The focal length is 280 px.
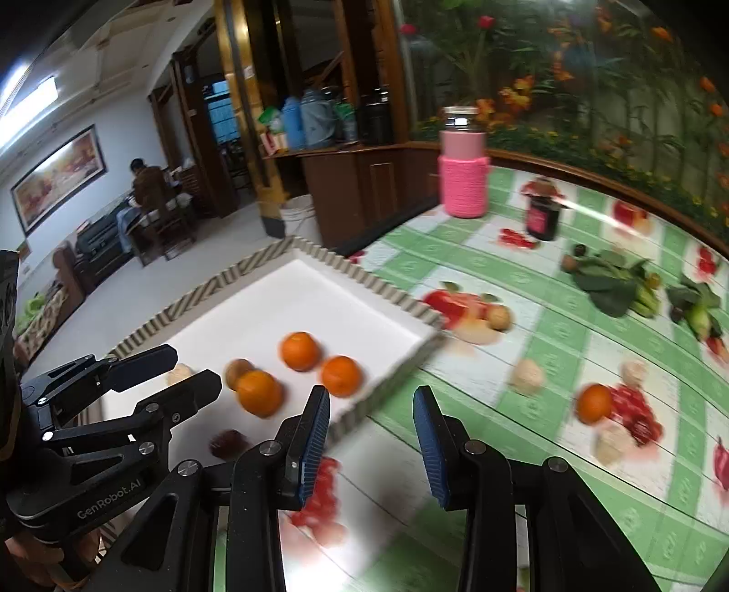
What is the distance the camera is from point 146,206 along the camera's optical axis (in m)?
2.094

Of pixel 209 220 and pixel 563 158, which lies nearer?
pixel 563 158

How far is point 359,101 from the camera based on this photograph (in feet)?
3.711

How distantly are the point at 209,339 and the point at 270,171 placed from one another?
1948mm

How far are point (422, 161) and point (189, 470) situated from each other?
1424 mm

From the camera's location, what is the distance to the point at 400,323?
253 millimetres

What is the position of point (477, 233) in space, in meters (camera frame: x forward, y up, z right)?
(0.379, 0.135, 0.165)

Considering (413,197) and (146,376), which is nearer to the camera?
(146,376)

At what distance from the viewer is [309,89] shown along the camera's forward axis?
1.096 m

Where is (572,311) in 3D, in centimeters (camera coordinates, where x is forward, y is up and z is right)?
(24.3, 1.4, 22.2)

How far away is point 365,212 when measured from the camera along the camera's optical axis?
1444mm

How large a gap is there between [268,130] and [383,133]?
88.0cm

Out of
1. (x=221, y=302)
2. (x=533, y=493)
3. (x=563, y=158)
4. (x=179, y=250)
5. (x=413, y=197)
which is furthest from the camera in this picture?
(x=179, y=250)

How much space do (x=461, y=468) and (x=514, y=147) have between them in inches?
50.72

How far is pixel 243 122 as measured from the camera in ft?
5.174

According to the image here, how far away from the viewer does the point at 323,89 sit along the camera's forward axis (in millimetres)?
1255

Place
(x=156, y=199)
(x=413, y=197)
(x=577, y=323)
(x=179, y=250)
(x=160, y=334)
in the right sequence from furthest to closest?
(x=179, y=250), (x=156, y=199), (x=413, y=197), (x=160, y=334), (x=577, y=323)

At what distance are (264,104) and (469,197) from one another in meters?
1.832

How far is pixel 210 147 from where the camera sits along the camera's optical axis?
2.552 metres

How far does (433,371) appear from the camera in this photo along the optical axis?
223 mm

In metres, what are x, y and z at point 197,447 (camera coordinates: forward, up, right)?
(0.179, -0.099, -0.135)

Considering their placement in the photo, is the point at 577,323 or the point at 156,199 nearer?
the point at 577,323

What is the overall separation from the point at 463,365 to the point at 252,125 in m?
2.178
